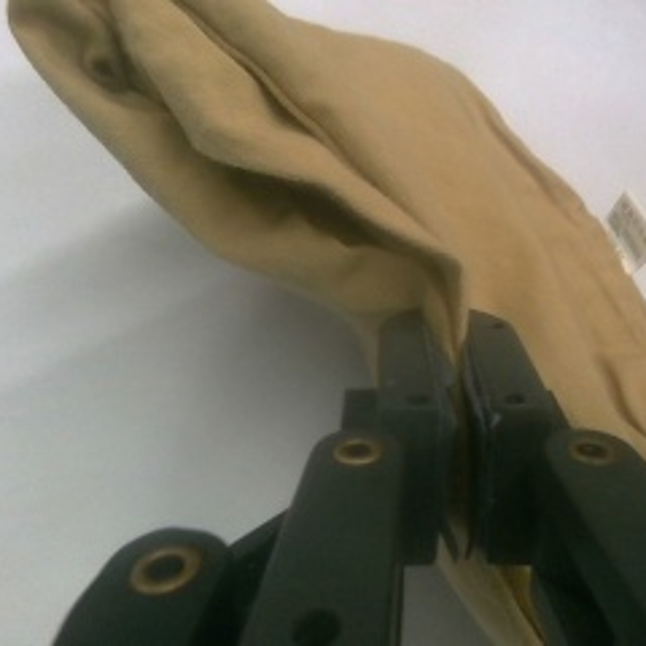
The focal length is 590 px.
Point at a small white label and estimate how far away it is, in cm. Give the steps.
Location: (636, 240)
Opposite edges: (613, 205), (645, 258)
Size in pixels = sqrt((645 - 613)^2 + (258 - 205)^2) = 62 px
Physical size: about 2.9 cm
Depth = focal length * physical size / size in pixels = 590 * 2.9 / 62 = 27.6 cm
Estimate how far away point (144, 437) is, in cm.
14.4
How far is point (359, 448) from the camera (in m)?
0.074
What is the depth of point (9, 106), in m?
0.177
